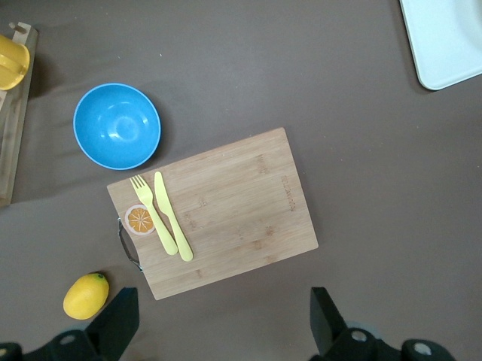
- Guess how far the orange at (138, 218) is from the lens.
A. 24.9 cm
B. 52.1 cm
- B.
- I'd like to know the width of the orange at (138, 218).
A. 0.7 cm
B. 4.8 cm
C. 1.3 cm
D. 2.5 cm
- B.
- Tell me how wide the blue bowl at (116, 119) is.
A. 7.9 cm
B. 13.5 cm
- B.
